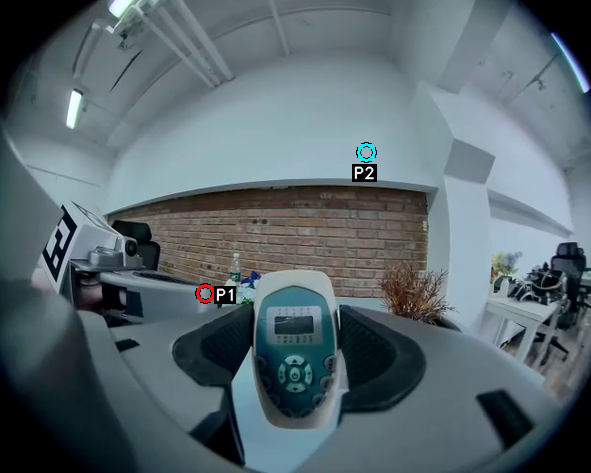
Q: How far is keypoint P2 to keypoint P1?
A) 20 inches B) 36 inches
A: B
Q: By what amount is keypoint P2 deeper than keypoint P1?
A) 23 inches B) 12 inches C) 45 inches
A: A
